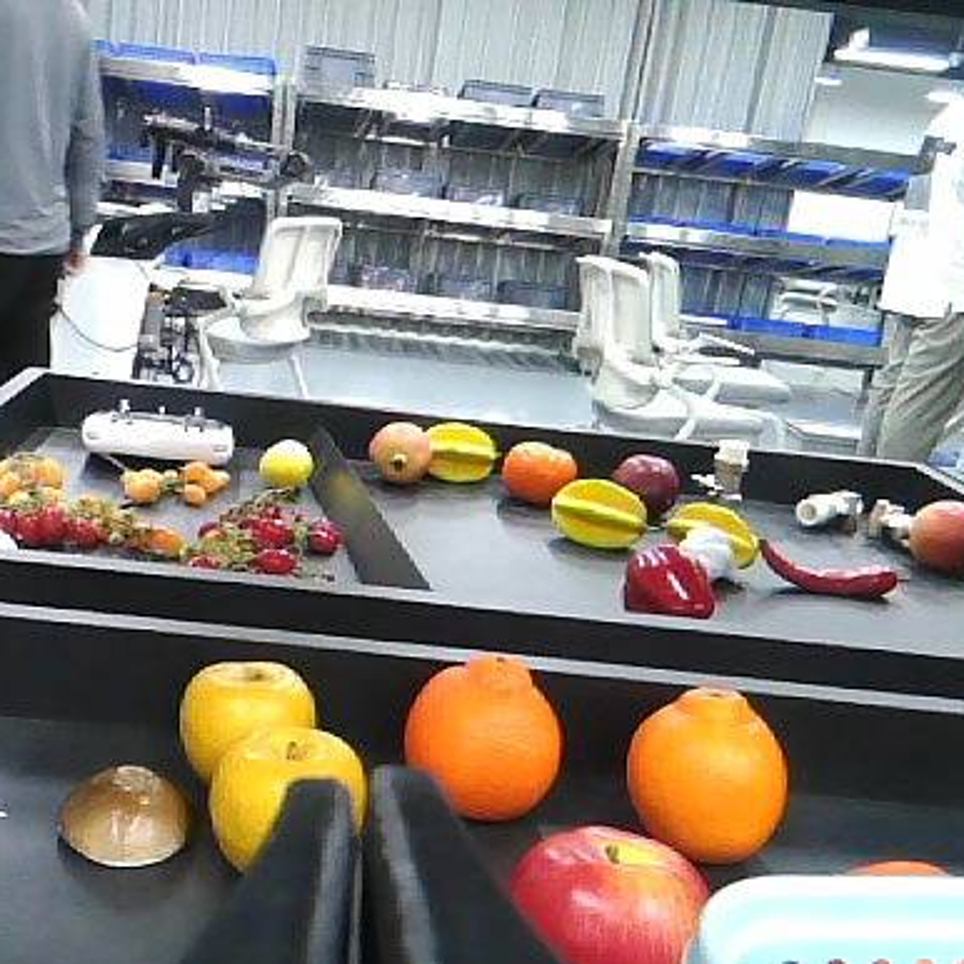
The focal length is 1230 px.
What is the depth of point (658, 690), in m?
0.780
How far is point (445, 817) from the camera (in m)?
0.104
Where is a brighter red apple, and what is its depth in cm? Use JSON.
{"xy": [947, 525], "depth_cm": 130.5}
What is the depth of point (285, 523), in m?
1.165
